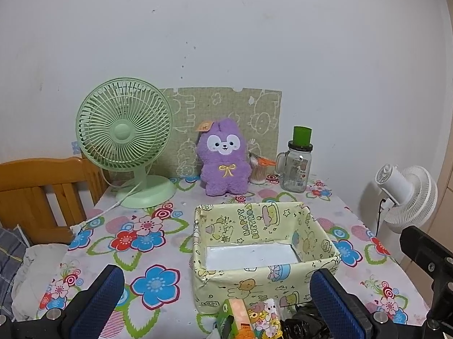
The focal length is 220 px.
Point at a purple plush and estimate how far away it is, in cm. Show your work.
Position in the image: (223, 163)
Edges: (201, 161), (248, 153)
Apparent size = sqrt((248 - 201)**2 + (161 - 153)**2) = 48 px
Physical size ~ 13.1 cm
Depth = focal length * physical size / apparent size = 220 * 13.1 / 48 = 60.0 cm
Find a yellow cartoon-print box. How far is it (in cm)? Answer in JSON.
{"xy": [264, 281], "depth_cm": 25.2}
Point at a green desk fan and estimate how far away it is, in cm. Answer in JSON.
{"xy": [127, 142], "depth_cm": 42.2}
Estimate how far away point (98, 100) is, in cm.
37.1
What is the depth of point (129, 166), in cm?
48.2
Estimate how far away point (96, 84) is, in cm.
53.5
